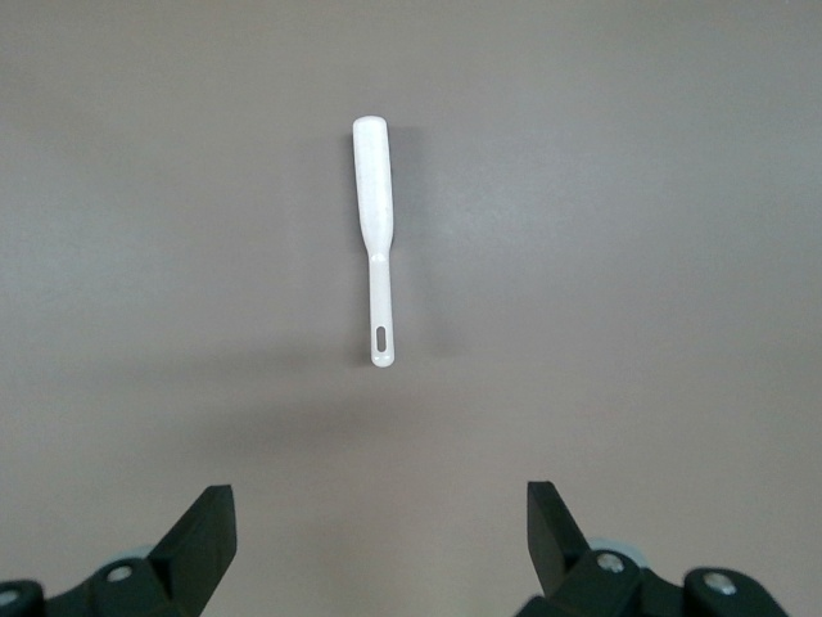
**Question:** Tell me the gap between the fingertips and the brush near column 374, row 232. I need it in inches. Format: JSON
**Answer:** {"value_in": 16.5}

